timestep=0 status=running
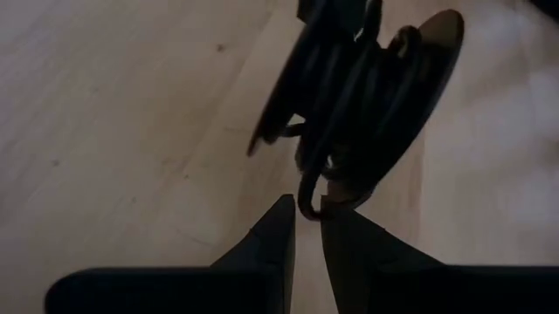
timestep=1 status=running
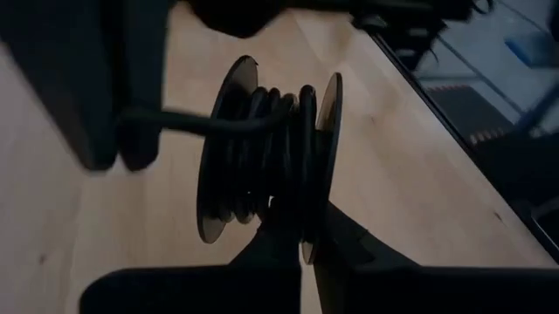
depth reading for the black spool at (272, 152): 9 cm
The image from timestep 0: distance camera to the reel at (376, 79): 8 cm
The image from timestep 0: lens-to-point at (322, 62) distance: 8 cm
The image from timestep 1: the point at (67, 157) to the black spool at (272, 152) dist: 21 cm
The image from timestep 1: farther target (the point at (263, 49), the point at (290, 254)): the point at (263, 49)
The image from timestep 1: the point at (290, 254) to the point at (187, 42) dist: 34 cm
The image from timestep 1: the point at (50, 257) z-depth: 17 cm
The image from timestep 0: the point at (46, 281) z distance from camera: 9 cm
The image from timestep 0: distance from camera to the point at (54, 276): 10 cm
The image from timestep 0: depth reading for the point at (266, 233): 7 cm
